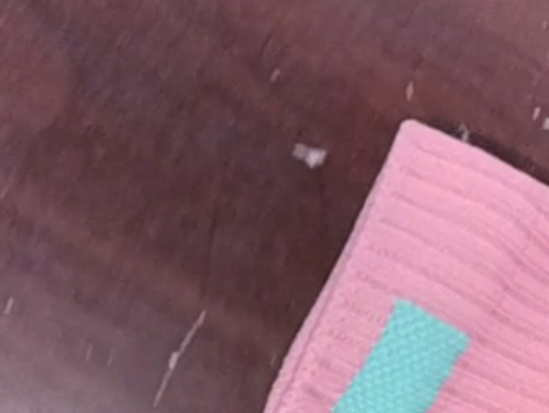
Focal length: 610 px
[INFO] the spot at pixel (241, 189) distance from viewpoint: 11.3 cm.
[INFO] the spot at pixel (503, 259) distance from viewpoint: 10.2 cm.
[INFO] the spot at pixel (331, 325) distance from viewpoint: 10.2 cm.
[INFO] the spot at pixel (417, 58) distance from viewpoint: 11.6 cm.
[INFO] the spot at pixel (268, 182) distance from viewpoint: 11.3 cm.
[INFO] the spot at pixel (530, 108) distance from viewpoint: 11.2 cm.
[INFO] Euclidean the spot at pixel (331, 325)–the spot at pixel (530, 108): 5.8 cm.
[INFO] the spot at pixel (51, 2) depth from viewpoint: 12.7 cm.
